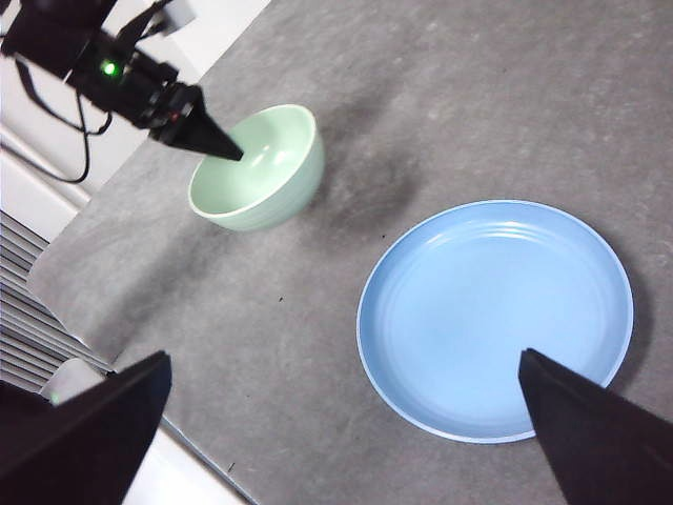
1. How far is the spot at x=213, y=114 from me, looking through this camera? [millimeters]
760
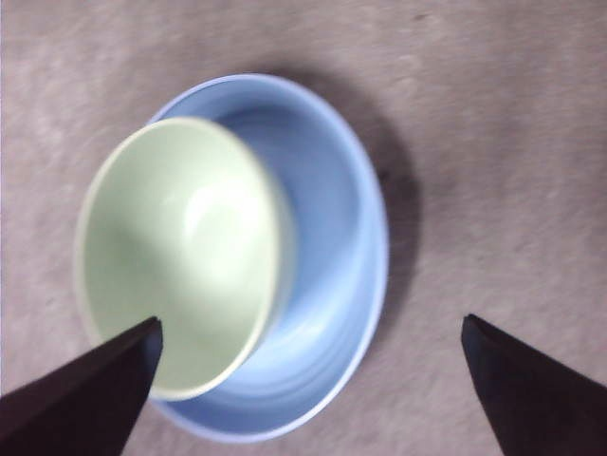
2. How far is the spot at x=239, y=119 from me, looking through this camera? [millimeters]
259
